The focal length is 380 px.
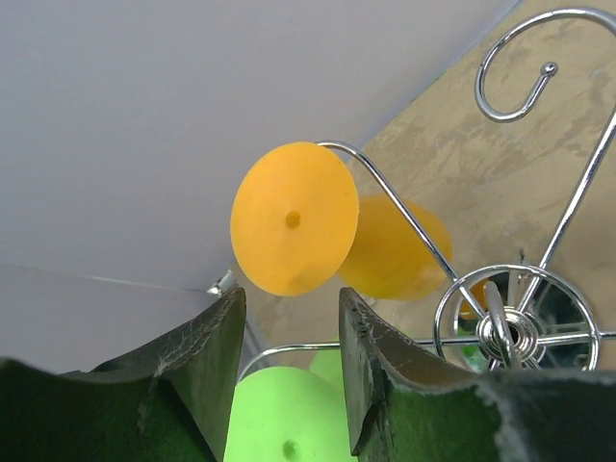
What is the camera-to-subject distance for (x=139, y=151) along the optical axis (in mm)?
400

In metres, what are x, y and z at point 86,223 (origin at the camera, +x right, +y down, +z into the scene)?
(-0.263, -0.012, 0.431)

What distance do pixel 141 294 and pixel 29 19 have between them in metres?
0.369

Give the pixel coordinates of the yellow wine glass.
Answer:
(294,218)

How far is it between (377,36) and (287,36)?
0.121 m

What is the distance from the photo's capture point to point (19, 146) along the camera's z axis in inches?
13.13

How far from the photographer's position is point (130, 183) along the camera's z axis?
423 mm

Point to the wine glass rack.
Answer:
[500, 327]

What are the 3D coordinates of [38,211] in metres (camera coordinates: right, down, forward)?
(-0.288, -0.024, 0.388)

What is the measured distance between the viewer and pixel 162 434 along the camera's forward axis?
2.64 inches

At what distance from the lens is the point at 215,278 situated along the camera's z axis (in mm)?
656

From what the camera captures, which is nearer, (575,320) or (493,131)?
(575,320)

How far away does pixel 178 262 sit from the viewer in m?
0.571

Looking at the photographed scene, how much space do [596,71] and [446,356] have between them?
1.238 feet

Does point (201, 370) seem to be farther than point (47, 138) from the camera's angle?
No

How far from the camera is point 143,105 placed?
36.6cm

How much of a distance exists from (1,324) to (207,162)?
268mm

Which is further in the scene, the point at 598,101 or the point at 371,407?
the point at 598,101

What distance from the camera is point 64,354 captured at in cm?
39.4
